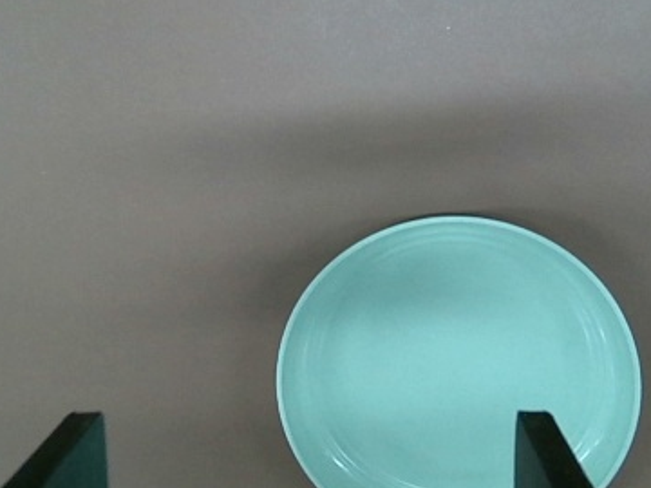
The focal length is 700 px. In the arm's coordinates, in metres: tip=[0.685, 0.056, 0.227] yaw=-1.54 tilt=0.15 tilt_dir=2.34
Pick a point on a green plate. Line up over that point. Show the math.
Green plate: at (452, 322)
Spot straight below the gripper: (384, 195)
Gap right in the image ~ 0.039 m
Gap up in the image ~ -0.073 m
Image right, in the arm's axes = (cos(yaw), sin(yaw)) = (cos(-1.54), sin(-1.54)) = (0.031, -1.000)
Image up, in the arm's axes = (-sin(yaw), cos(yaw)) = (1.000, 0.031)
Move = gap right * image right + gap up * image up = 0.039 * (0.031, -1.000) + (-0.073) * (1.000, 0.031) = (-0.072, -0.041) m
Target = tip + move = (0.685, 0.056) + (-0.072, -0.041) = (0.613, 0.015) m
Distance to move = sqrt((-0.072)**2 + (-0.041)**2) = 0.083 m
Lined up to begin with (within 0.02 m)? 0.083 >= 0.02, so no
